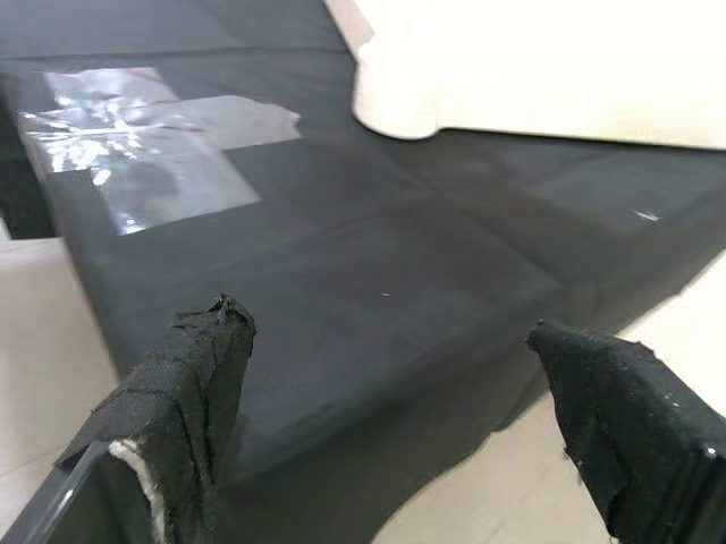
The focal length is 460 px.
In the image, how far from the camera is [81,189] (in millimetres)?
266

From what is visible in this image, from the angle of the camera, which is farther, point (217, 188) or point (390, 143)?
point (390, 143)

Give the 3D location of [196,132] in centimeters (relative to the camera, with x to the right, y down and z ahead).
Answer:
(-12.4, -10.2, 33.3)

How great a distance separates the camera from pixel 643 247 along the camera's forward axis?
1.188 ft

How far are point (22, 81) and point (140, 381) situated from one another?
380 millimetres

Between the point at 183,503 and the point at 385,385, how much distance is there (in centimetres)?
15.1

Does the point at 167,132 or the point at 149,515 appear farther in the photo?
the point at 167,132

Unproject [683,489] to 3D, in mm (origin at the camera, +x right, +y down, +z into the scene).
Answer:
(42, 29, 61)

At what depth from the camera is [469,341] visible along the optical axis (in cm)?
24.5

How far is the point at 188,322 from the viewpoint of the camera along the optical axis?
8.6 centimetres

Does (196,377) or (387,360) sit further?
(387,360)

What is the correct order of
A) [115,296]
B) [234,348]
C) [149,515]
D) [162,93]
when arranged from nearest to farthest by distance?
1. [149,515]
2. [234,348]
3. [115,296]
4. [162,93]

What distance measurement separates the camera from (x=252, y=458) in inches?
6.96

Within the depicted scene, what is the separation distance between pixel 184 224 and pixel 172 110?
13.9 cm

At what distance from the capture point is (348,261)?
0.265 meters

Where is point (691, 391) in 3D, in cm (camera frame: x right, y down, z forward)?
(4.9, 1.8, 7.0)

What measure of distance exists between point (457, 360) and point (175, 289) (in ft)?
0.483

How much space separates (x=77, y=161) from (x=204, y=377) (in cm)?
27.4

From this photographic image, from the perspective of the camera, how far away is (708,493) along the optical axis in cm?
6.2

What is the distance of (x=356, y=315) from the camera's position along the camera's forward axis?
23.6 centimetres

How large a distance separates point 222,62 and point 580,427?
0.443m

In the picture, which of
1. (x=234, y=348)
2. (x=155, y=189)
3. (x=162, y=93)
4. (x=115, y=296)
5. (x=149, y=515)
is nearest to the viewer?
(x=149, y=515)

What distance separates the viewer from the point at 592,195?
0.384 meters
